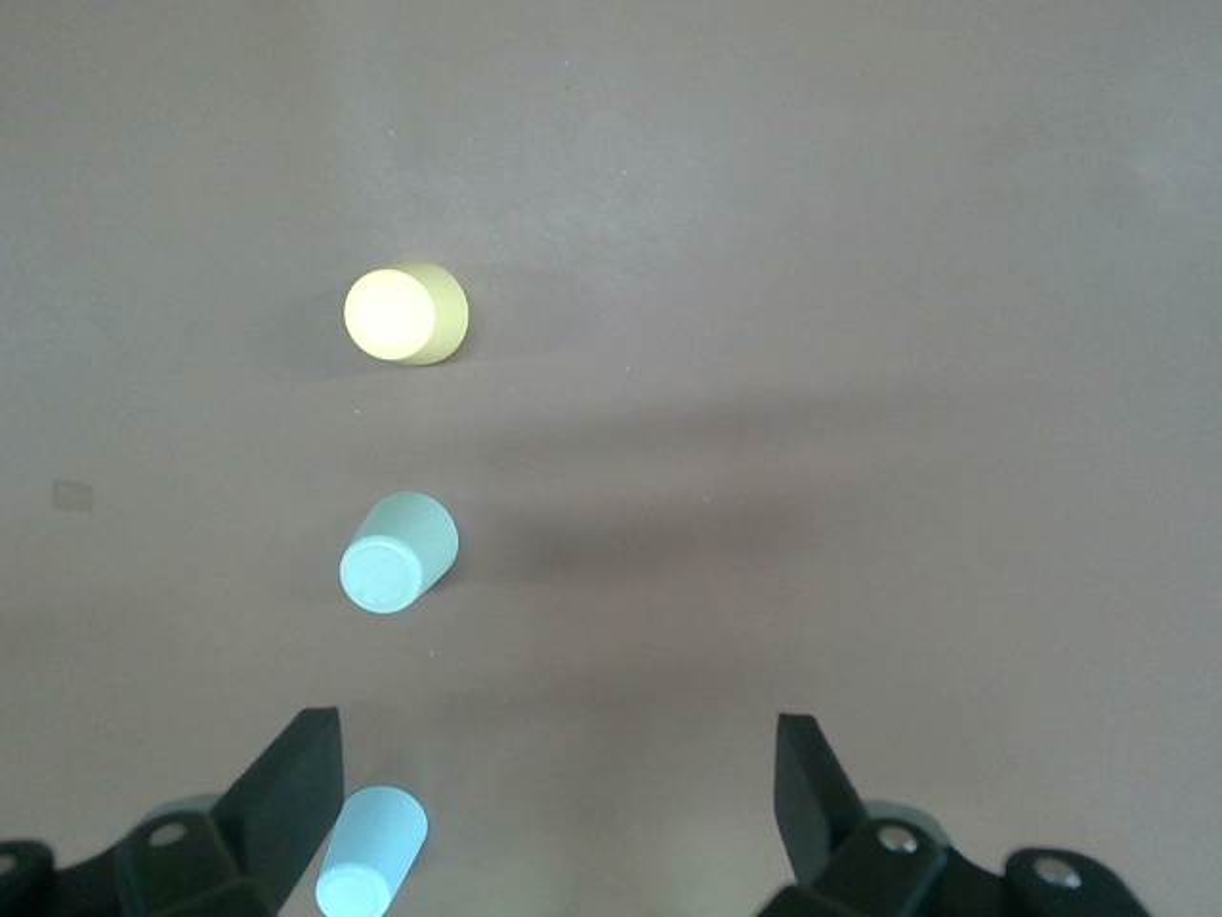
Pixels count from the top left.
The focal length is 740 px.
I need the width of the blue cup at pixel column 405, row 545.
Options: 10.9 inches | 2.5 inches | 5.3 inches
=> 2.5 inches
